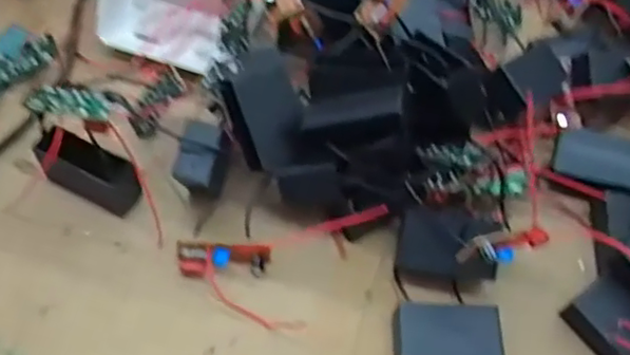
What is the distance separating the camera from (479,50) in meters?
0.384

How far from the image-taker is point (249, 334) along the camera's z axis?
30.3 cm

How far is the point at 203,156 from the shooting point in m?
0.297

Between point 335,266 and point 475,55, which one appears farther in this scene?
point 475,55

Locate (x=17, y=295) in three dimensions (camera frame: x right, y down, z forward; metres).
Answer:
(-0.135, 0.053, 0.302)

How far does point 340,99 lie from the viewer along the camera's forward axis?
1.008 feet

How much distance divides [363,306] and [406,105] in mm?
100

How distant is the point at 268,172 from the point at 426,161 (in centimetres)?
8.0

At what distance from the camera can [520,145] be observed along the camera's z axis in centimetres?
34.8

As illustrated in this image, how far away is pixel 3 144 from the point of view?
0.348 meters

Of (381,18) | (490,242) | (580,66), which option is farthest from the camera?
(580,66)

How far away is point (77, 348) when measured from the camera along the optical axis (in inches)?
11.65

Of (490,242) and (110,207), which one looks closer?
(490,242)

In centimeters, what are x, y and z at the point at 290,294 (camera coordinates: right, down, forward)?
(-1.2, 5.6, 31.7)

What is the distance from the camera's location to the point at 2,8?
0.415 m

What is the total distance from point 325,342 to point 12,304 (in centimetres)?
14.3

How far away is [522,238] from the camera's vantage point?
0.961 ft

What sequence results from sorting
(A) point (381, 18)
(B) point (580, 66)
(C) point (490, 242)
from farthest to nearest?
(B) point (580, 66)
(A) point (381, 18)
(C) point (490, 242)

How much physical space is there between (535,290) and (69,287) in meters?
0.225

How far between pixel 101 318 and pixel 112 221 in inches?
1.97

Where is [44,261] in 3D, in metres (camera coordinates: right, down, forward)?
(-0.127, 0.040, 0.313)

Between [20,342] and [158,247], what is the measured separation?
0.072 metres

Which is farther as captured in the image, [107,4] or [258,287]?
[107,4]
